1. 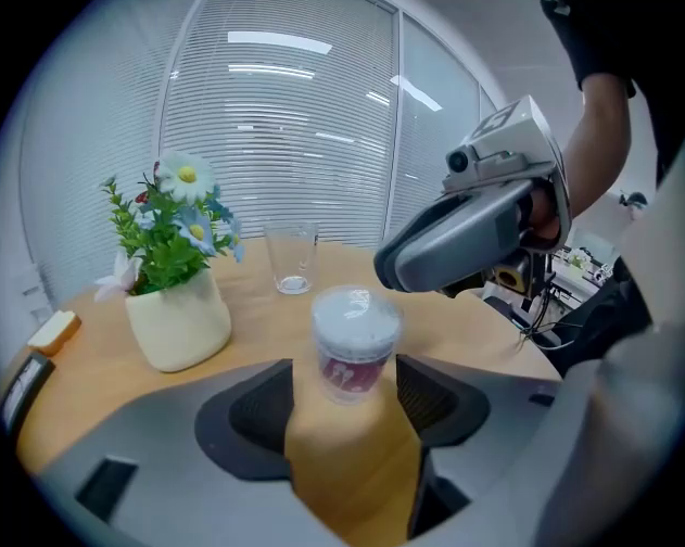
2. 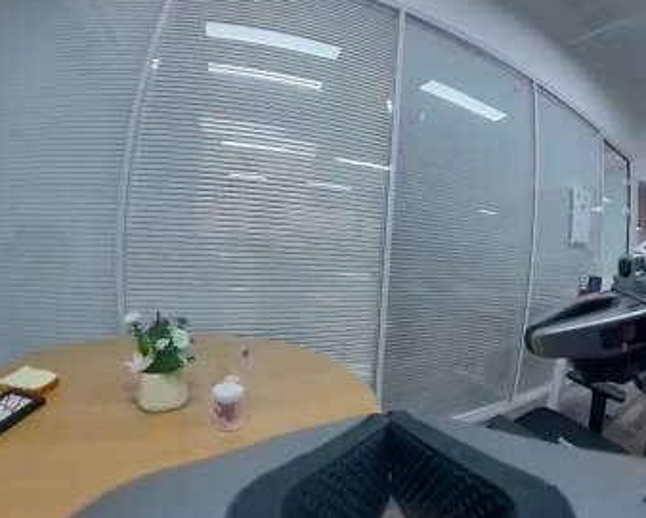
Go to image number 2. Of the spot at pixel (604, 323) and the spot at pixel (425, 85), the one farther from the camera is the spot at pixel (425, 85).
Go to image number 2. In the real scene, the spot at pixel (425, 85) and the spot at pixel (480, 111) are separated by 38.5 centimetres, point to point.
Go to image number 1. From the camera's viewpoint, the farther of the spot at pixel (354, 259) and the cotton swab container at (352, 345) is the spot at pixel (354, 259).
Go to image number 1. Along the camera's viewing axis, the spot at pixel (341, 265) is 36.7 centimetres out.
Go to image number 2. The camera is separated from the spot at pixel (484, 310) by 143.9 centimetres.
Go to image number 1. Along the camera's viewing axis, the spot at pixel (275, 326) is 18.1 centimetres out.
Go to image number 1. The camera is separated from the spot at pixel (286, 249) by 21.1 centimetres.
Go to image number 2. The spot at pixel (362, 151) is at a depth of 122.0 centimetres.
